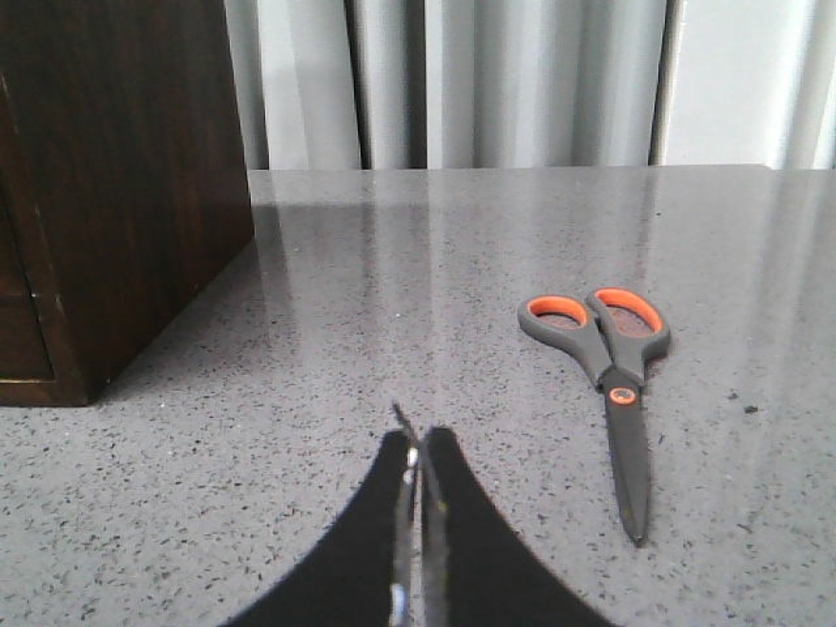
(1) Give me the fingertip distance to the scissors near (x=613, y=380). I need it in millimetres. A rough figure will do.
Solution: about 198 millimeters
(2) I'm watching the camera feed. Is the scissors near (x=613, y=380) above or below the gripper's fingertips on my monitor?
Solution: above
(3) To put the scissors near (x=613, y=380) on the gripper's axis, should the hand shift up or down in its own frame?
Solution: down
